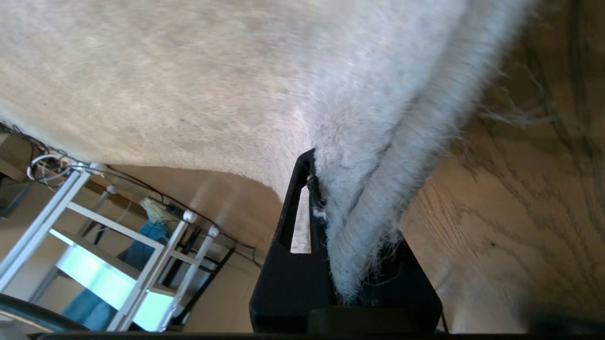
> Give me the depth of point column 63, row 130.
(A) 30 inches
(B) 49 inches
(A)
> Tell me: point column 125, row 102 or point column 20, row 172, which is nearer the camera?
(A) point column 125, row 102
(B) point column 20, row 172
(A)
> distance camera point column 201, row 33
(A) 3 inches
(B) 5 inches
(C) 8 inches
(C)
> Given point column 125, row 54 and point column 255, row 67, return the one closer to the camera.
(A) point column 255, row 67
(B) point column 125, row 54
(A)
